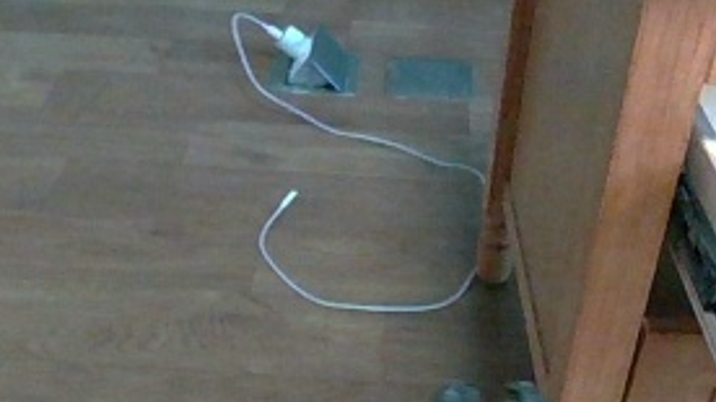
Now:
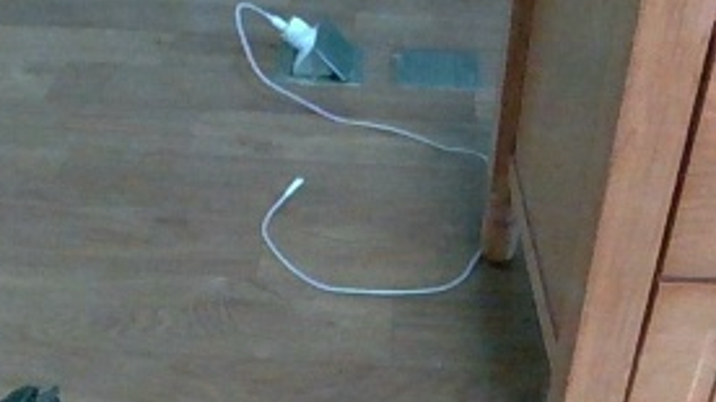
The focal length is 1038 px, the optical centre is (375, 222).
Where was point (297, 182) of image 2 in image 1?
[291, 195]
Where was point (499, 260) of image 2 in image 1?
[492, 283]
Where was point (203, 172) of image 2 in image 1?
[199, 184]
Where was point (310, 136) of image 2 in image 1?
[305, 147]
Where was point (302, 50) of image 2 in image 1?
[297, 59]
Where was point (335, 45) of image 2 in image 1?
[331, 54]
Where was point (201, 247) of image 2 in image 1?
[197, 261]
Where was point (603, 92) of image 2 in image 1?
[592, 138]
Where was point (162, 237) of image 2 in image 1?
[158, 250]
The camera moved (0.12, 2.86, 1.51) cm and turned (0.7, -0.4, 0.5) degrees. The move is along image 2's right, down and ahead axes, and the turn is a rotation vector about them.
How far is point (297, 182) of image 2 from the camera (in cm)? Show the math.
Match in image 1: (291, 195)
Lens distortion: small
Corrected for the turn = (291, 195) rotated by (-0.7, 0.4, -0.5) degrees = (298, 208)
Disparity in y = 208 - 182 = 26 px
Pixels from centre = 208 - 222 = -14 px
Depth = (focal length * move down - pixels from centre * move ahead) / disparity = (1038 * 2.86 - (-14) * 1.51) / 26 = (2968.68 - (-21.14)) / 26 = 2989.82 / 26 = 115.0 cm
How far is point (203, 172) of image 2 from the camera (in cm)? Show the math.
Match in image 1: (199, 184)
Lens distortion: small
Corrected for the turn = (199, 184) rotated by (-0.7, 0.4, -0.5) degrees = (206, 198)
Disparity in y = 198 - 172 = 26 px
Pixels from centre = 198 - 222 = -24 px
Depth = (focal length * move down - pixels from centre * move ahead) / disparity = (1038 * 2.86 - (-24) * 1.51) / 26 = (2968.68 - (-36.24)) / 26 = 3004.92 / 26 = 115.6 cm
